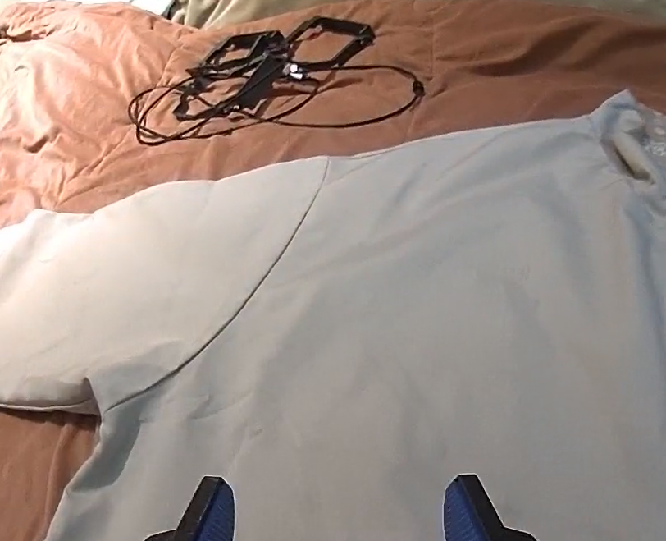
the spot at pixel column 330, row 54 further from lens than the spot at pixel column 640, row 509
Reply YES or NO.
YES
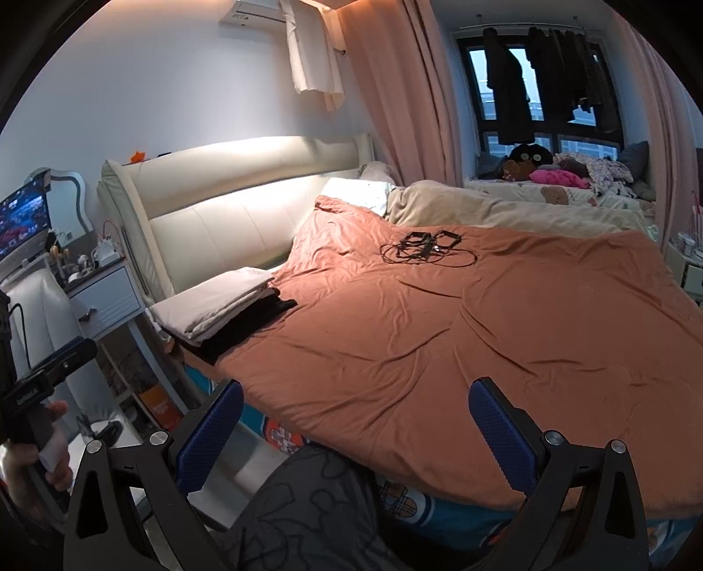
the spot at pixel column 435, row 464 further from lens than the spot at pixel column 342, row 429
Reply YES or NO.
NO
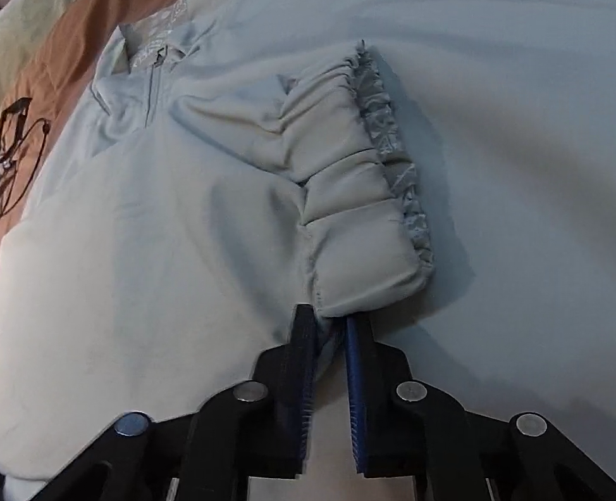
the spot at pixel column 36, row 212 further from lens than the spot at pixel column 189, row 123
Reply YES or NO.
YES
